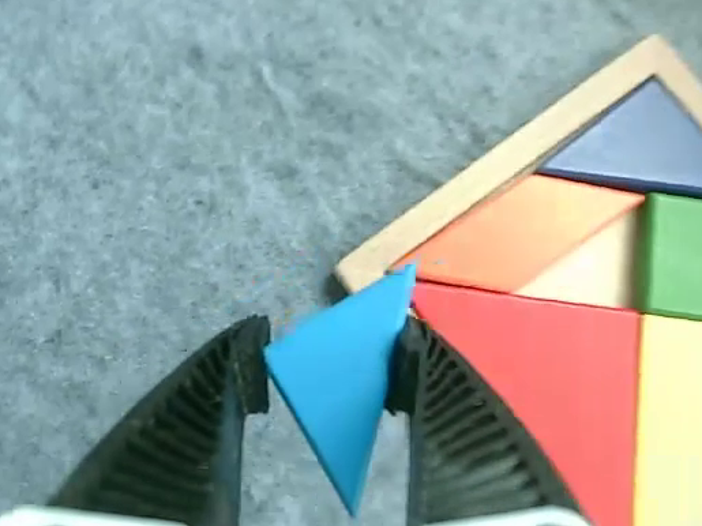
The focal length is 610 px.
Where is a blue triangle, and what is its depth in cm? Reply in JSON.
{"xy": [336, 369], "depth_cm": 11.7}
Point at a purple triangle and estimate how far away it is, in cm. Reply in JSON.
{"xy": [660, 145], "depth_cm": 18.0}
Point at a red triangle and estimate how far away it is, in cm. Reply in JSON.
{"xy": [544, 359], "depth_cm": 16.4}
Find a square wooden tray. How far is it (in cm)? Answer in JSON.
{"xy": [503, 153], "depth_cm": 17.8}
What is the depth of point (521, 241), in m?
0.172
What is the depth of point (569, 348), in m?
0.165
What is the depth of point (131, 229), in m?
0.173
